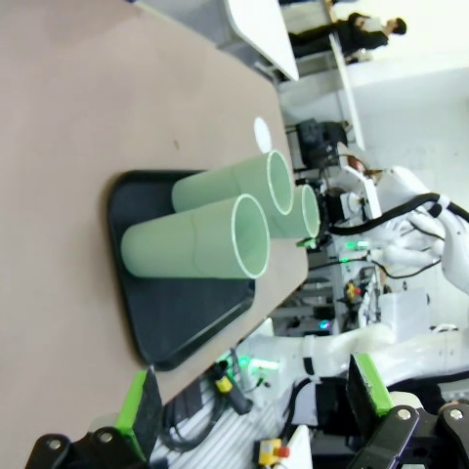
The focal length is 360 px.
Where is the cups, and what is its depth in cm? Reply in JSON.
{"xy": [195, 242], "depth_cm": 34.8}
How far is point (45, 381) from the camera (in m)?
0.296
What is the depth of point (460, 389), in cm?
378.8
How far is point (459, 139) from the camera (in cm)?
381.0
